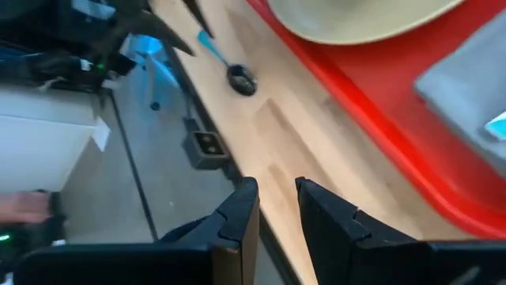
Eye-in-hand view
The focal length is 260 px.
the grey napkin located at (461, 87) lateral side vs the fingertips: right
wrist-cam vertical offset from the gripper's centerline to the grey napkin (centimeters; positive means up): 2.7
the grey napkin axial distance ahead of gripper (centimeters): 9.8
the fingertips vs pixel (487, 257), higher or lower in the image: higher
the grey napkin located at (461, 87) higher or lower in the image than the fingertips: higher
